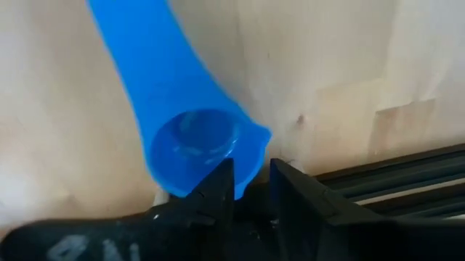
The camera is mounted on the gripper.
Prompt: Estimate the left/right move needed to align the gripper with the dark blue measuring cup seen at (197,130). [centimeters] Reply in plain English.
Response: To be in line with the dark blue measuring cup seen at (197,130), the fingertips should slide 3.2 cm left.

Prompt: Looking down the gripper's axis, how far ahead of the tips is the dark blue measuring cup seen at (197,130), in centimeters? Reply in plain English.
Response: For the fingertips to be even with the dark blue measuring cup seen at (197,130), the arm must advance 4.4 cm.

